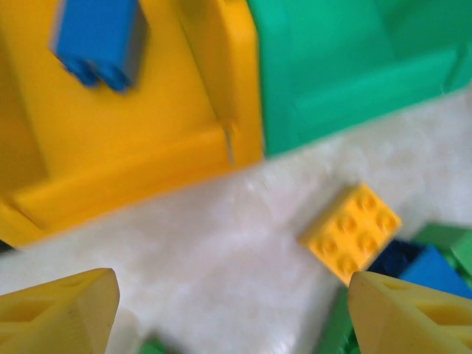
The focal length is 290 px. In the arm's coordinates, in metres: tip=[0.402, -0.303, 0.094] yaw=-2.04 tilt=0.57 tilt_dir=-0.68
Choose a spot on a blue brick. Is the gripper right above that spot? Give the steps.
Blue brick: at (100, 40)
Where the gripper would land: (216, 252)
Offset right in the image ≈ -0.058 m
Offset up in the image ≈ 0.103 m
Image right, in the arm's axes = (cos(yaw), sin(yaw)) = (cos(-2.04), sin(-2.04)) = (-0.452, -0.892)
Image up, in the arm's axes = (-sin(yaw), cos(yaw)) = (0.892, -0.452)
Move = offset right × image right + offset up × image up = -0.058 × (-0.452, -0.892) + 0.103 × (0.892, -0.452) = (0.118, 0.005) m
New position = tip + move = (0.402, -0.303) + (0.118, 0.005) = (0.520, -0.298) m
Length of the move = √(0.118² + 0.005²) = 0.118 m
Lined up (within 0.02 m)? 0.118 ≥ 0.02, so no
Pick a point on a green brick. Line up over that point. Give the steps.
Green brick: at (453, 240)
Where the gripper would land: (216, 252)
Offset right in the image ≈ 0.125 m
Offset up in the image ≈ 0.008 m
Image right, in the arm's axes = (cos(yaw), sin(yaw)) = (cos(-2.04), sin(-2.04)) = (-0.452, -0.892)
Image up, in the arm's axes = (-sin(yaw), cos(yaw)) = (0.892, -0.452)
Move = offset right × image right + offset up × image up = 0.125 × (-0.452, -0.892) + 0.008 × (0.892, -0.452) = (-0.049, -0.115) m
New position = tip + move = (0.402, -0.303) + (-0.049, -0.115) = (0.353, -0.418) m
Length of the move = √((-0.049)² + (-0.115)²) = 0.125 m
Lined up already (within 0.02 m)? 0.125 ≥ 0.02, so no
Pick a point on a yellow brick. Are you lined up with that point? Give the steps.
Yellow brick: at (352, 231)
Where the gripper would land: (216, 252)
Offset right in the image ≈ 0.072 m
Offset up in the image ≈ 0.013 m
Image right, in the arm's axes = (cos(yaw), sin(yaw)) = (cos(-2.04), sin(-2.04)) = (-0.452, -0.892)
Image up, in the arm's axes = (-sin(yaw), cos(yaw)) = (0.892, -0.452)
Move = offset right × image right + offset up × image up = 0.072 × (-0.452, -0.892) + 0.013 × (0.892, -0.452) = (-0.021, -0.070) m
New position = tip + move = (0.402, -0.303) + (-0.021, -0.070) = (0.381, -0.373) m
Length of the move = √((-0.021)² + (-0.070)²) = 0.073 m
Lined up (within 0.02 m)? 0.073 ≥ 0.02, so no
